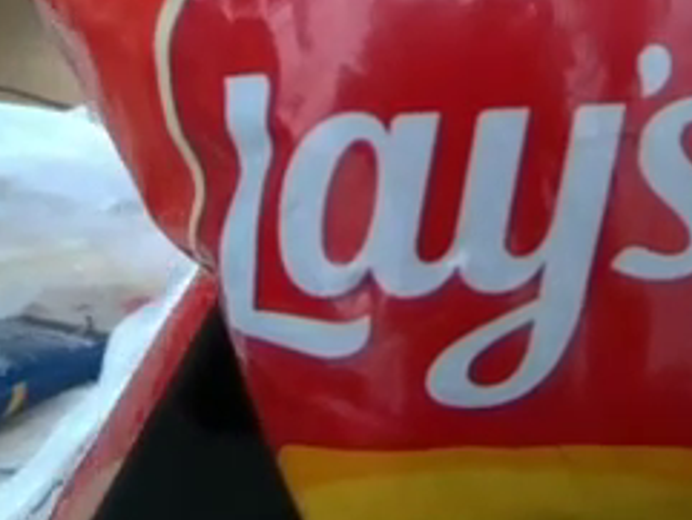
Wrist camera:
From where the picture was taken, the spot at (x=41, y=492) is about thirty-four centimetres away.
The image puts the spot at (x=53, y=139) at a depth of fifty-four centimetres.
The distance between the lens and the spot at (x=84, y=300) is fifty-seven centimetres.
